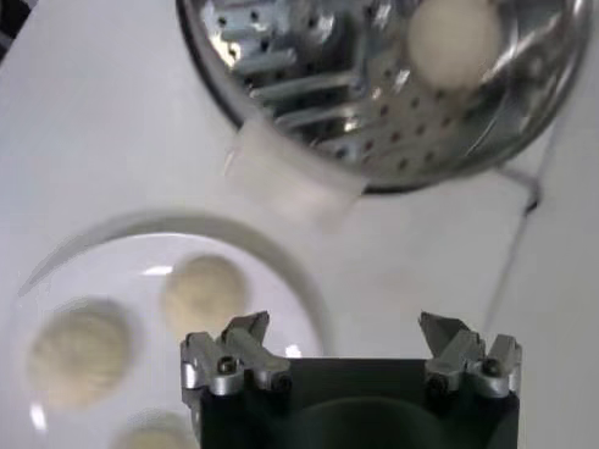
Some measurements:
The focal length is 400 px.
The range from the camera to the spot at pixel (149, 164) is 0.414 m.
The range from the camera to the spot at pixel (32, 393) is 0.382 m.
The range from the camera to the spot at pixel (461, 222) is 0.477 m.
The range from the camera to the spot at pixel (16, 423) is 0.379 m.
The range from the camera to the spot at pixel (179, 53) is 0.424 m.
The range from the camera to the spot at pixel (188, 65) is 0.425 m.
